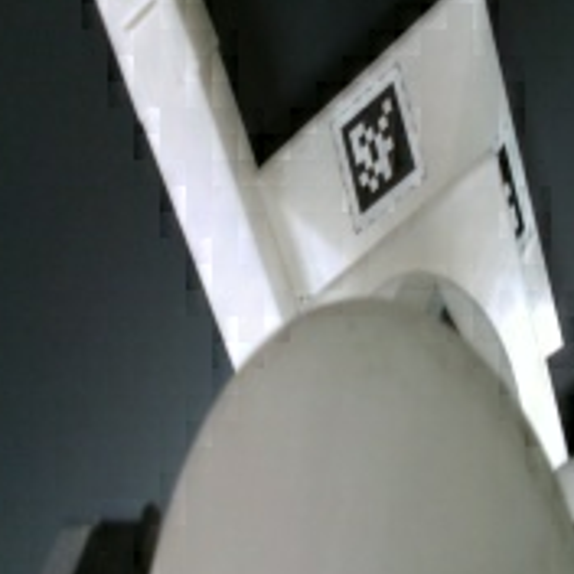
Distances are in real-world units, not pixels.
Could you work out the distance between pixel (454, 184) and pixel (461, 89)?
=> 20 millimeters
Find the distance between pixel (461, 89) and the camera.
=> 173 millimeters
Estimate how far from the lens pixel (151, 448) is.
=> 228 millimeters
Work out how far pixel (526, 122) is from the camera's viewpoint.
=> 183 millimeters
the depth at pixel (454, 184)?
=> 168 millimeters
